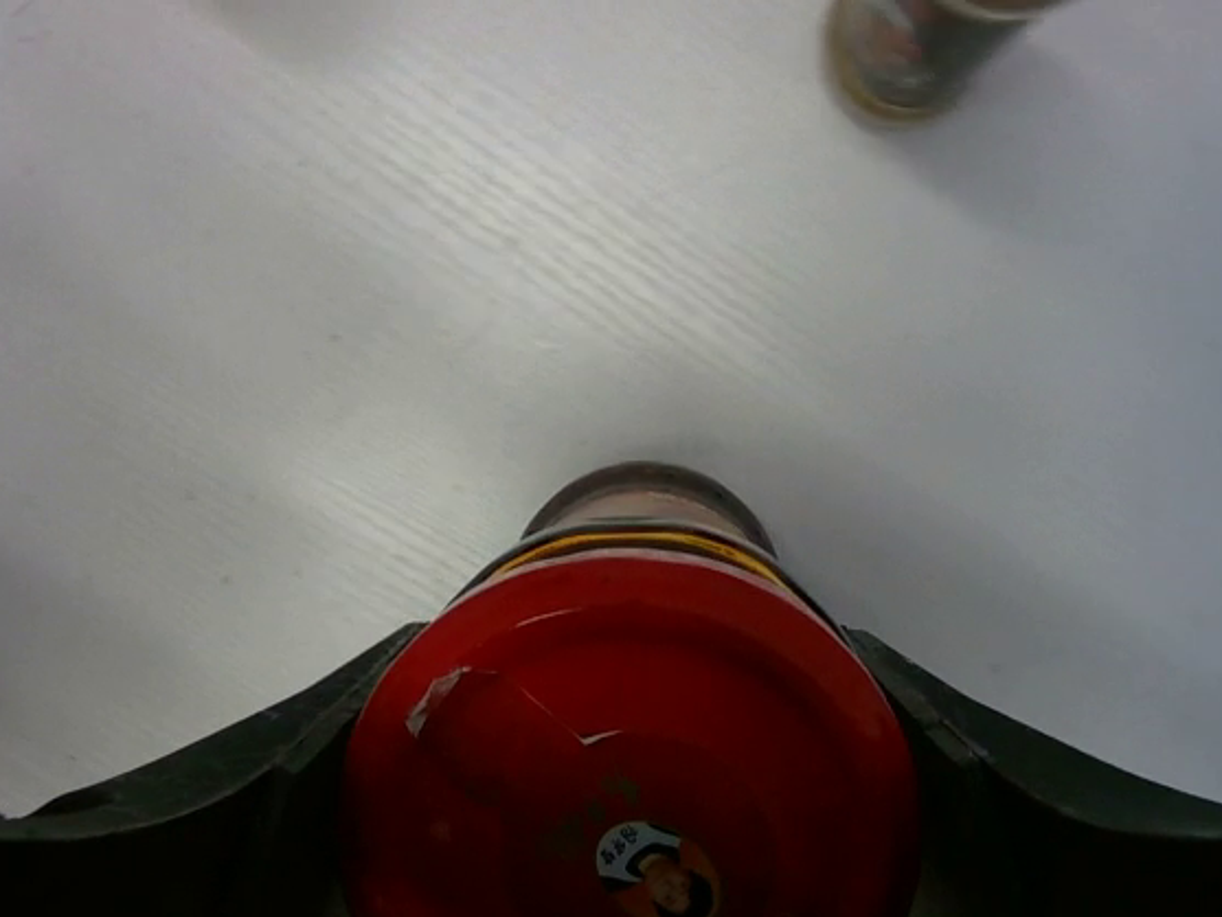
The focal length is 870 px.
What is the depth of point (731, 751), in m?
0.088
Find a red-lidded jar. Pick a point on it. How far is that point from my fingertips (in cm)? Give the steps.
Where the fingertips would meet: at (633, 644), depth ≈ 14.9 cm
Red-lidded jar: at (628, 777), depth ≈ 8.8 cm
Forward = object depth - fingertip depth = 8.8 - 14.9 = -6.1 cm
Right of the fingertips ≈ 0.0 cm
Down from the fingertips ≈ 0.5 cm
Total distance = √(forward² + right² + down²) = √((-6.1)² + 0.0² + 0.5²) = 6.1 cm
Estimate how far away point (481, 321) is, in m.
0.226
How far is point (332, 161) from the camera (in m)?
0.220
